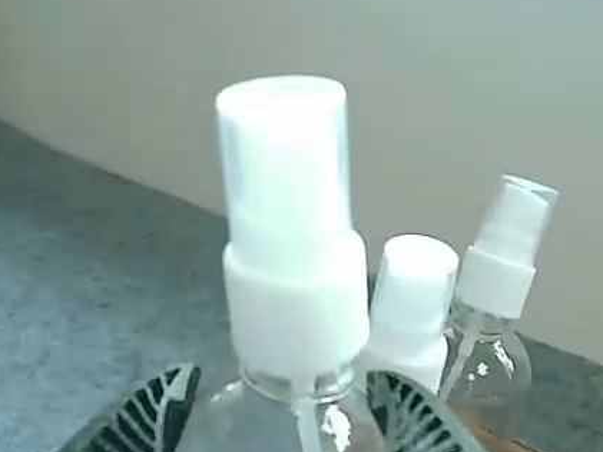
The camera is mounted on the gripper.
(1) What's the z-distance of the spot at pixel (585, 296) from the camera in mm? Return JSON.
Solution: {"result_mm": 374}
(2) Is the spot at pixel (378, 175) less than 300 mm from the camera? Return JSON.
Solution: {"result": false}
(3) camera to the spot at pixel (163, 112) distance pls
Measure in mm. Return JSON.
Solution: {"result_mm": 521}
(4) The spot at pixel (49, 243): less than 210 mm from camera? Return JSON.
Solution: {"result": false}
